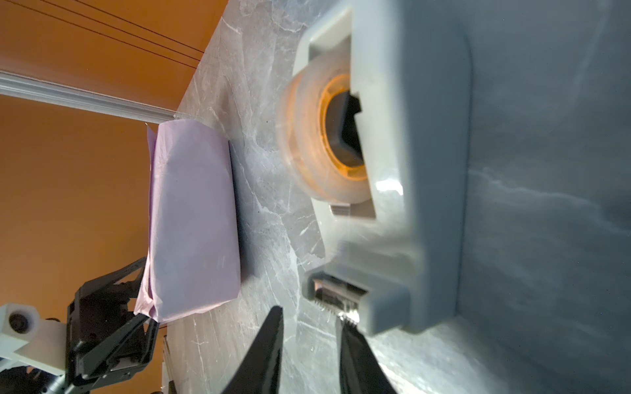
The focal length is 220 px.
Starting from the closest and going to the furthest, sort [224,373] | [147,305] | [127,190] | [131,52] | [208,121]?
[147,305], [224,373], [208,121], [131,52], [127,190]

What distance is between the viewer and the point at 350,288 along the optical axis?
8.1cm

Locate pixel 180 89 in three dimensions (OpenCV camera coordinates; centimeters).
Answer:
(-37.3, -27.5, 64.7)

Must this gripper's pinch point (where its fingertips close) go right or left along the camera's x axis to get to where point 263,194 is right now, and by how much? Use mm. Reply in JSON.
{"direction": "left", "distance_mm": 44}

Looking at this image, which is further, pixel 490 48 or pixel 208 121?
pixel 208 121

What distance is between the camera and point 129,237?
0.72 meters

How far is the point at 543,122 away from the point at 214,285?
23.8 cm

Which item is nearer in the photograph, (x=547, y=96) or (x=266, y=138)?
(x=547, y=96)

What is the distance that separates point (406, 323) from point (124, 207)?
35.36 inches

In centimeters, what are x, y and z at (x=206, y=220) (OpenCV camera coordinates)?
(-10.5, 2.9, 22.8)

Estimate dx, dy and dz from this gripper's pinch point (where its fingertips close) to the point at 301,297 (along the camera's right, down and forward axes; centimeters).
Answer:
(-0.4, 2.6, 7.3)

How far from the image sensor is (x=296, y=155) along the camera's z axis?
0.07 metres

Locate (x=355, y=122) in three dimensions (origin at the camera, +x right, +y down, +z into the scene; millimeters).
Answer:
(16, -21, 72)

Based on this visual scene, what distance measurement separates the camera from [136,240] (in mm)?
732

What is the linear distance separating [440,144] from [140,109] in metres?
0.93

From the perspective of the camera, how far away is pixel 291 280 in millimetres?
179

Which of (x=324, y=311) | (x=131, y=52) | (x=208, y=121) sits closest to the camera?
(x=324, y=311)

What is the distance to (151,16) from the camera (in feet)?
1.30

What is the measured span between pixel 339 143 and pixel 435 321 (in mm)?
70

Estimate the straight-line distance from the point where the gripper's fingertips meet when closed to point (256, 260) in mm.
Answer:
147

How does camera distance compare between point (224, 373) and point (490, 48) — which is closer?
point (490, 48)

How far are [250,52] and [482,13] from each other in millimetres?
242

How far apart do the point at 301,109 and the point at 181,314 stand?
0.658ft

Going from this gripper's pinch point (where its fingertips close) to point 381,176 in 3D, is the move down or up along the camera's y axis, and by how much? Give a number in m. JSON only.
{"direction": "up", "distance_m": 0.055}

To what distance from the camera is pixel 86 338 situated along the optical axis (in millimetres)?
243

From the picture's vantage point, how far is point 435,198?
7.5cm

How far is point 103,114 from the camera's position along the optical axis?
0.70 metres
